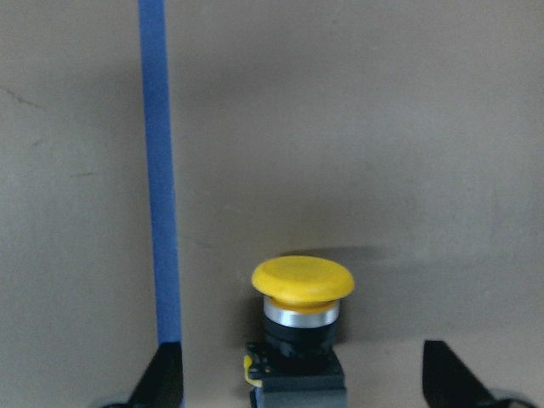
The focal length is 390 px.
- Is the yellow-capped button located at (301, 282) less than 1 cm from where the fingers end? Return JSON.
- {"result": false}
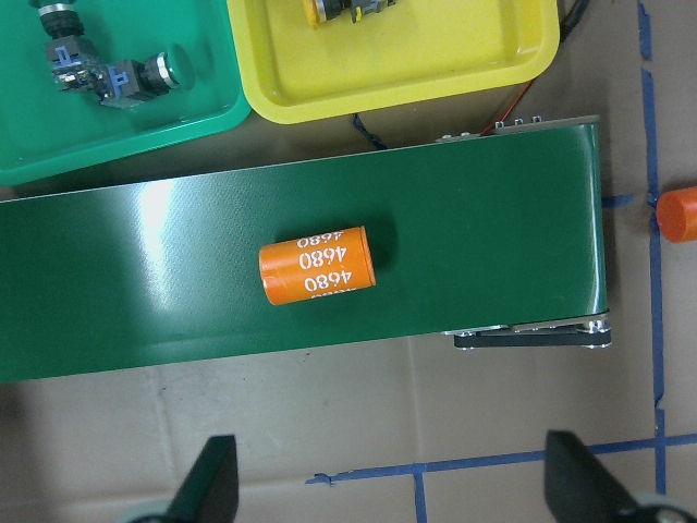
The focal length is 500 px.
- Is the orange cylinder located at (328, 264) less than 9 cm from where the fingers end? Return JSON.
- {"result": false}
